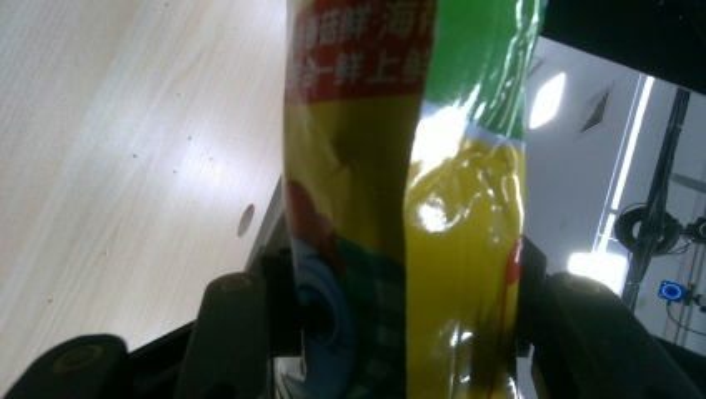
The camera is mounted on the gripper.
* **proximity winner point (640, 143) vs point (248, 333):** point (248, 333)
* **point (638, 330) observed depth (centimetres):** 6.0
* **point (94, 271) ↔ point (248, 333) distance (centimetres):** 20.6
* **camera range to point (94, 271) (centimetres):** 21.3
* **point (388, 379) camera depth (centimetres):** 6.8
